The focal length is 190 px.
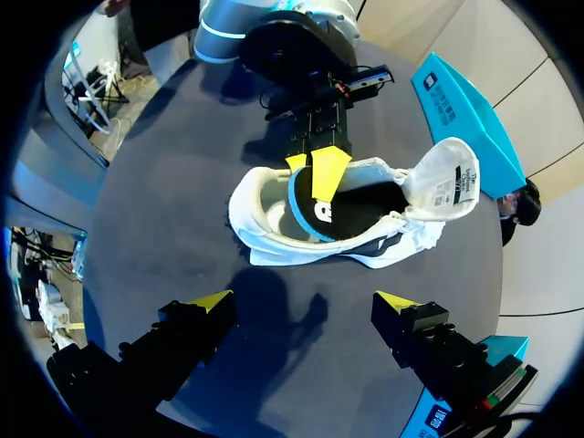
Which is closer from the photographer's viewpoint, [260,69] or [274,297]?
[260,69]

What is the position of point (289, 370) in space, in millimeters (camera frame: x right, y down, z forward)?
(-19, 185, 193)

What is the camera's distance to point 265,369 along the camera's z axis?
0.189 metres

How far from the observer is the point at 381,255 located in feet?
0.685

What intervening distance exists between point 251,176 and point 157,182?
0.205 m

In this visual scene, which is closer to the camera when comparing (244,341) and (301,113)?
(301,113)

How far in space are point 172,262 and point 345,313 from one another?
231 millimetres

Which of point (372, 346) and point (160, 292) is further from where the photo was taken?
point (372, 346)

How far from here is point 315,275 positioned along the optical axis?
229 millimetres

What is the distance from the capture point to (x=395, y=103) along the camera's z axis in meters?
0.353

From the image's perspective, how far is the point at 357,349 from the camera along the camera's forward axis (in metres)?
0.214

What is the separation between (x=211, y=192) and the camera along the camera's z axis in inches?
9.00

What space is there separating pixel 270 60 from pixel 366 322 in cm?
31.0

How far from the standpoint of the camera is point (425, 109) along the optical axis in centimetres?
36.5

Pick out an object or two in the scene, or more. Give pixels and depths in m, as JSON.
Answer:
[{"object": "insole", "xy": [305, 213], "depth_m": 0.127}]

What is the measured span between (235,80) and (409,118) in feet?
1.269

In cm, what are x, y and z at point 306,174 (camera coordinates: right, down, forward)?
(0.1, -3.5, 13.3)

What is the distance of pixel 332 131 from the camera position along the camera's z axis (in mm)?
128
